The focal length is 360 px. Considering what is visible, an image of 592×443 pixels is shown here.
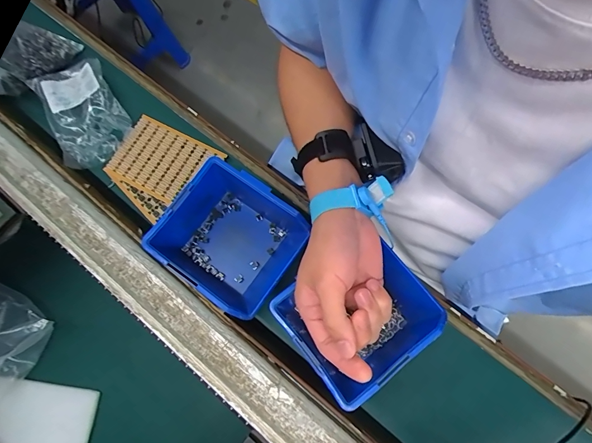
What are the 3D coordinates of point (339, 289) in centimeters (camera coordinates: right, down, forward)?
(3.4, 5.3, 28.4)

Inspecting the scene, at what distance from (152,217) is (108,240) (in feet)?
0.235

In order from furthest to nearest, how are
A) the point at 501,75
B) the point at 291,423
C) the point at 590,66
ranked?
the point at 291,423
the point at 501,75
the point at 590,66

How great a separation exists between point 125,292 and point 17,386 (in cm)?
22.3

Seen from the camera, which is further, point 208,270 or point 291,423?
point 208,270

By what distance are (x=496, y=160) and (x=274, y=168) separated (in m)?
0.293

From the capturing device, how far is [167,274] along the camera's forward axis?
1.161 ft

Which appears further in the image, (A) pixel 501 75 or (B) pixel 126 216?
(B) pixel 126 216

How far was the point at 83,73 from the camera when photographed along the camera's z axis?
1.591 feet

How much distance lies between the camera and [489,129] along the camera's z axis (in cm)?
24.5

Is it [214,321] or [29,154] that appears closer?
[214,321]

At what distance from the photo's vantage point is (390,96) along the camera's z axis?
281 millimetres

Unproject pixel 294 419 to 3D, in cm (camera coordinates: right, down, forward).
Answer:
(-0.1, 17.3, 31.7)

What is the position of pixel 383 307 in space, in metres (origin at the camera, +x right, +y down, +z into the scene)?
(0.073, 0.072, 0.305)

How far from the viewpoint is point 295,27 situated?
346 mm

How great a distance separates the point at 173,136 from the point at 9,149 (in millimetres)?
172

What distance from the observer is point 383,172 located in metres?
0.351

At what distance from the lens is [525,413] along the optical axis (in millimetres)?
400

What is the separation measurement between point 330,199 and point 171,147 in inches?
9.32

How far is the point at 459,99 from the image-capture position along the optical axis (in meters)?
0.245

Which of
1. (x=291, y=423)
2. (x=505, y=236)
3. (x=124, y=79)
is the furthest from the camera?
(x=124, y=79)

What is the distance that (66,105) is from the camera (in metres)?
0.465

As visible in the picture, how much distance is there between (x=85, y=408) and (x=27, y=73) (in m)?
0.427
